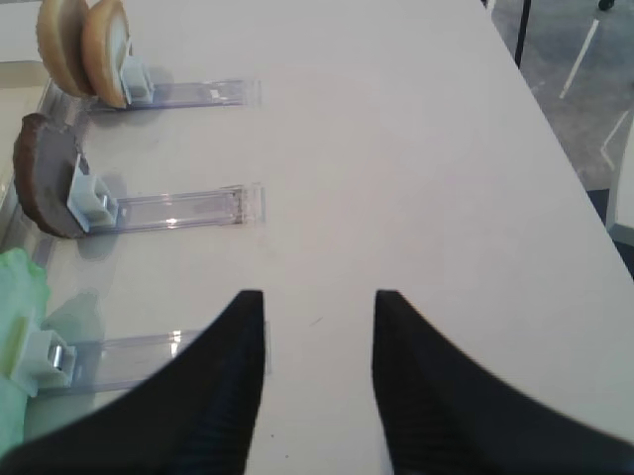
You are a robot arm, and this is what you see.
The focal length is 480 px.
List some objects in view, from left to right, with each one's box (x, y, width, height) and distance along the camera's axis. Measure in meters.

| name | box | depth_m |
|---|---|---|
| beige tray | [0, 61, 50, 191] | 0.494 |
| white plastic block | [10, 322, 66, 75] | 0.287 |
| clear plastic rail | [38, 322, 233, 76] | 0.323 |
| white plastic block | [66, 155, 53, 78] | 0.363 |
| clear plastic rail | [89, 79, 172, 34] | 0.493 |
| clear plastic rail | [89, 184, 175, 52] | 0.405 |
| white plastic block | [119, 37, 36, 67] | 0.461 |

